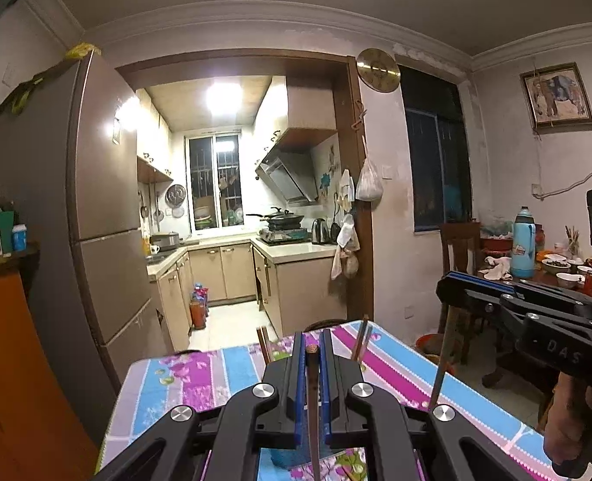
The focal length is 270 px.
d(the surface at 111,126, the surface at 204,65) ... 0.82 m.
camera range to the surface at 151,222 ... 3.09 m.
more remote of the surface at 204,65 and the surface at 514,188 ... The surface at 514,188.
depth excess of the surface at 510,357 over the surface at 111,126 ... 0.32 m.
